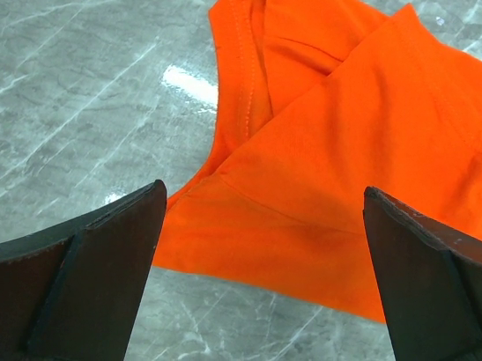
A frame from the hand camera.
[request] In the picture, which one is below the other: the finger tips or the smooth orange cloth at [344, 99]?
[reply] The finger tips.
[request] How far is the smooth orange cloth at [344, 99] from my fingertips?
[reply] 131 millimetres.
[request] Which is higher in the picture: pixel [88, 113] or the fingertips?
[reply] Pixel [88, 113].
